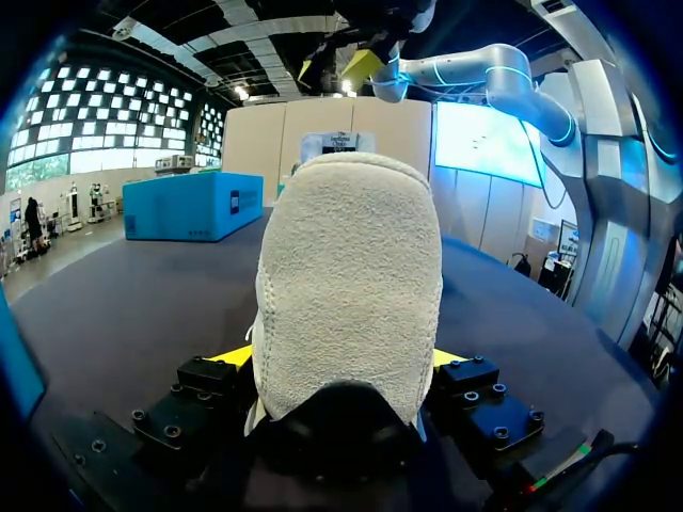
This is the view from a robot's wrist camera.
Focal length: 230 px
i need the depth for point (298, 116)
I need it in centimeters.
~210 cm
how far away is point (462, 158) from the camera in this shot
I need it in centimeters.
~163 cm
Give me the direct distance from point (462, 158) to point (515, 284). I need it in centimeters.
~179 cm
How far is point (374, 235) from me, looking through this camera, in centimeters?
~8 cm
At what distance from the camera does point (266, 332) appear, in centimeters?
~8 cm
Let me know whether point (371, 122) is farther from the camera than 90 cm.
yes
